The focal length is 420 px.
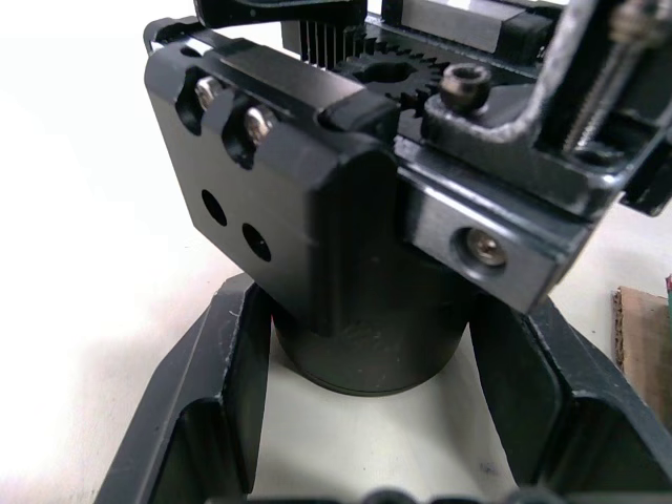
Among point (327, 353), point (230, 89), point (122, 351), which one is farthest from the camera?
point (122, 351)

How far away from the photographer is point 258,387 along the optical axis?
0.071 metres

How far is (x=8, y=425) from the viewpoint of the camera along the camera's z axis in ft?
0.271

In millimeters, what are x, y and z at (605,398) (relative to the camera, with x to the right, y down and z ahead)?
(36, 20, 55)

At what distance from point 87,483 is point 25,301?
52mm

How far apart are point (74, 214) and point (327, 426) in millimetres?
98

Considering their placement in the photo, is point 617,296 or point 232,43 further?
point 617,296

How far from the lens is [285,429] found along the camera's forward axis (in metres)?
0.083

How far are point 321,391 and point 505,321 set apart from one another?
0.041 m

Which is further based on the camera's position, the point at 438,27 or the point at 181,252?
the point at 181,252

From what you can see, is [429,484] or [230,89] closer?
[230,89]

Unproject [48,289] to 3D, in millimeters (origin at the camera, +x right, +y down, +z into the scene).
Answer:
(-75, 10, 105)

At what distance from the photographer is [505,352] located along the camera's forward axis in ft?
0.230

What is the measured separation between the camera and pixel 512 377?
0.068m

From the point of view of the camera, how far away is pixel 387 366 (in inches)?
2.96

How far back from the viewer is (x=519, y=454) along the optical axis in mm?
66

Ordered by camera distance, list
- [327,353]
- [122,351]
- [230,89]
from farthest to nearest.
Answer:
[122,351], [327,353], [230,89]

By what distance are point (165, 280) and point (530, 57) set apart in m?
0.094

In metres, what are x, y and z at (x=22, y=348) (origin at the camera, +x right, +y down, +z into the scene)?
(-0.073, 0.022, 0.094)

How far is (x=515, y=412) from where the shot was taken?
67mm

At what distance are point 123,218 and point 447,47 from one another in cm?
10.1

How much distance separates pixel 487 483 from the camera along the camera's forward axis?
0.077 metres

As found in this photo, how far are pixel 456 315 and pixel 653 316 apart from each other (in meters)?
0.063
